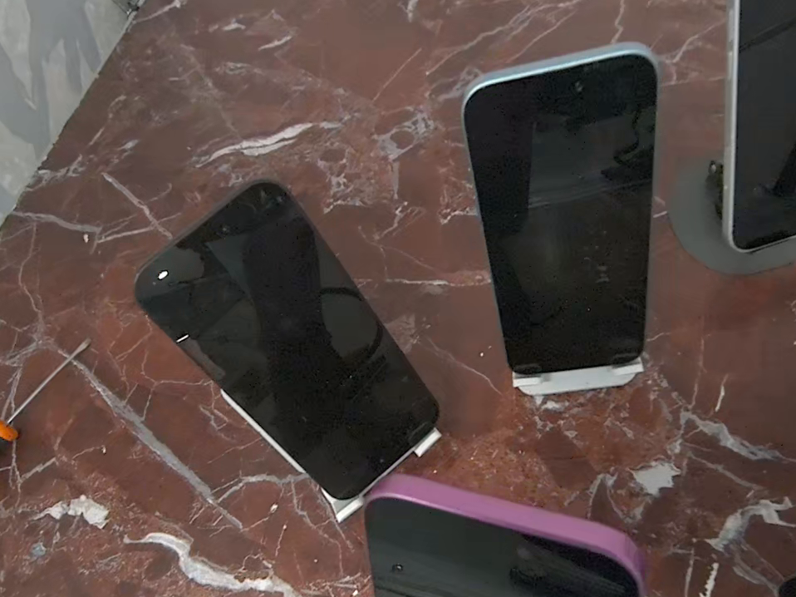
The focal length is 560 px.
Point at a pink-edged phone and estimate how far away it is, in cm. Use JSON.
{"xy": [506, 585], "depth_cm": 14.5}
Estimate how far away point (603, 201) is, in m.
0.23
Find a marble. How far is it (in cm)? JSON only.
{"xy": [141, 537], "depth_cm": 33.4}
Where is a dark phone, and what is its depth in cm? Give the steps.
Pixel: (252, 294)
Edge pixels: (229, 397), (359, 294)
Size in the image = sqrt((359 - 229)^2 + (397 - 294)^2) = 166 px
Real size: about 7.0 cm
Depth = focal length * real size / size in the image = 560 * 7.0 / 166 = 23.6 cm
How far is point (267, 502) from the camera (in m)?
0.33
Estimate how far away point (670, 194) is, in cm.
34.4
